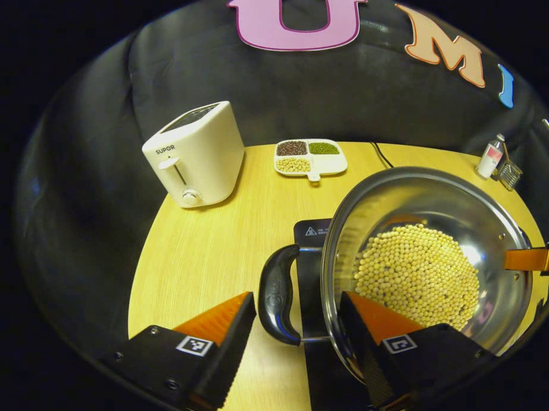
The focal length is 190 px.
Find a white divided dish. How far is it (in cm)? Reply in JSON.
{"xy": [310, 157], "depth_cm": 40.0}
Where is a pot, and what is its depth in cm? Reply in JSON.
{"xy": [426, 268], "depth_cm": 18.4}
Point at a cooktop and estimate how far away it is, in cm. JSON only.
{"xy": [314, 231], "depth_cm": 23.0}
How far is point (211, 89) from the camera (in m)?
0.317
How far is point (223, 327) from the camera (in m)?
0.090
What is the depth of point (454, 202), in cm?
18.6
